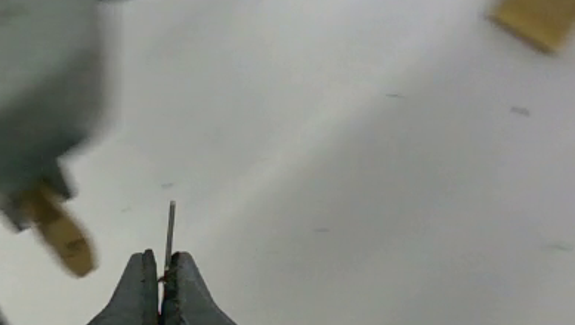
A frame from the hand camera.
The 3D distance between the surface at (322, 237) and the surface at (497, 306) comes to 11.2 centimeters.
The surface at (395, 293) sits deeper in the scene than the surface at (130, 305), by 31.4 centimeters.
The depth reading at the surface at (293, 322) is 41.1 centimeters.
